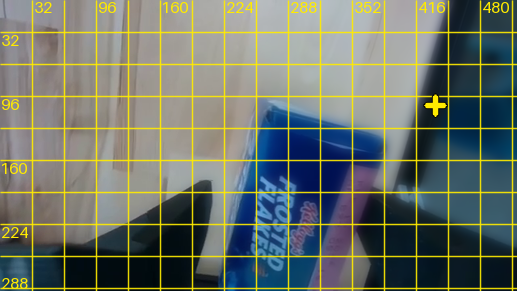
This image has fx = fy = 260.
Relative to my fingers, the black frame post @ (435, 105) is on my right.
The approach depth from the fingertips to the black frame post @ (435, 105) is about 11.0 cm.
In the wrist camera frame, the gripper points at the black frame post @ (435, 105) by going up.
